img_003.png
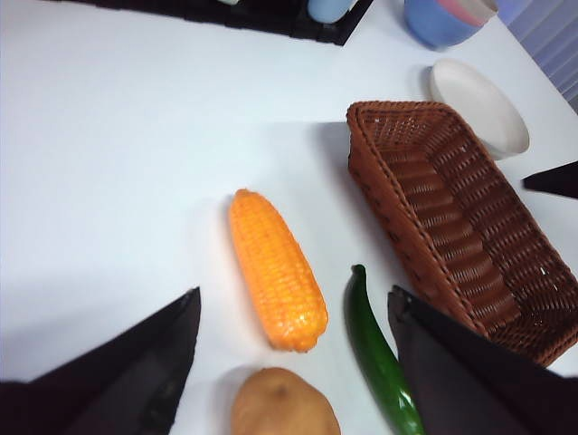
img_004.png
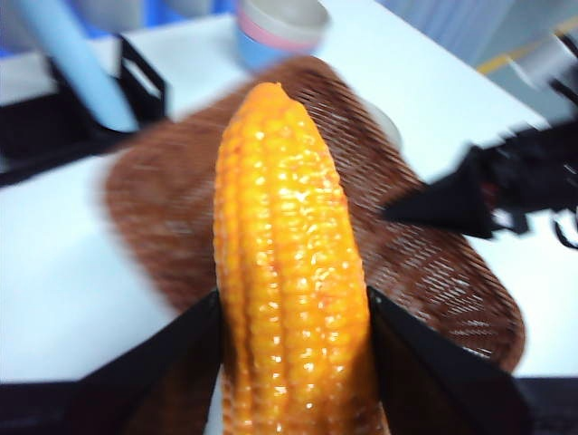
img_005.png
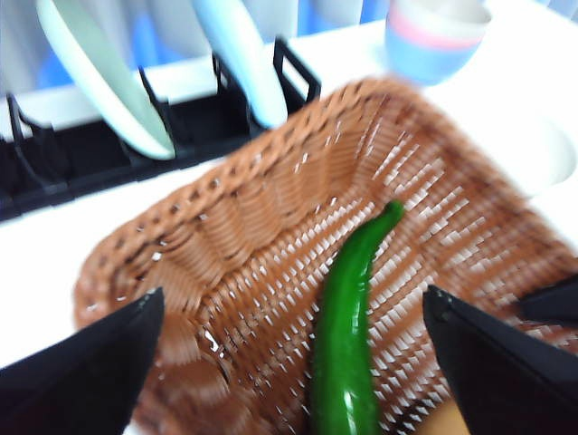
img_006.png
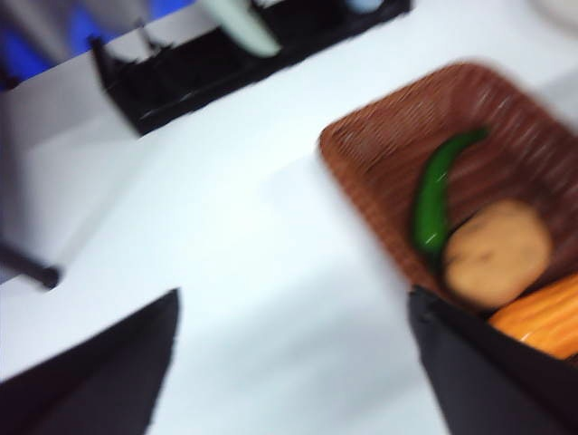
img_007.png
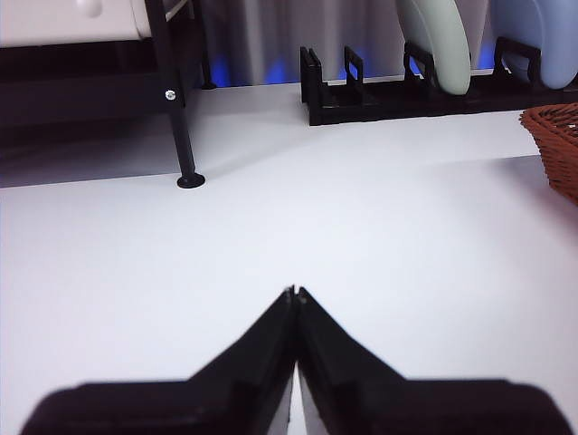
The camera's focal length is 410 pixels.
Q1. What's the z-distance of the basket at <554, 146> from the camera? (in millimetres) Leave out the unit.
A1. 339

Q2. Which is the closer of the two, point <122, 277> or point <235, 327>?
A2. point <235, 327>

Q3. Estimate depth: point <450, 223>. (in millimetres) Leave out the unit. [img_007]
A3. 344

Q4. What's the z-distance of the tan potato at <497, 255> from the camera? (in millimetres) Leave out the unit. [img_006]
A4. 295

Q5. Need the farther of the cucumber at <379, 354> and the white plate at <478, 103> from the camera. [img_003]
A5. white plate

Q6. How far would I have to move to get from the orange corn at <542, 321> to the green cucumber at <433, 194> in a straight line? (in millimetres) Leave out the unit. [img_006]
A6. 136

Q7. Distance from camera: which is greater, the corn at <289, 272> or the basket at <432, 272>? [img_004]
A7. basket

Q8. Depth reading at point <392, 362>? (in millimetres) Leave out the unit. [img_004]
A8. 102

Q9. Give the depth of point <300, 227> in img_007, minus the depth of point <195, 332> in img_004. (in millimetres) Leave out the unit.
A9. 250

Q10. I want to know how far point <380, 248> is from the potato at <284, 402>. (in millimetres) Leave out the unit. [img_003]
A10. 224

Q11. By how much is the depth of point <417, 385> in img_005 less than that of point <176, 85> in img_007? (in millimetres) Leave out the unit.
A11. 95

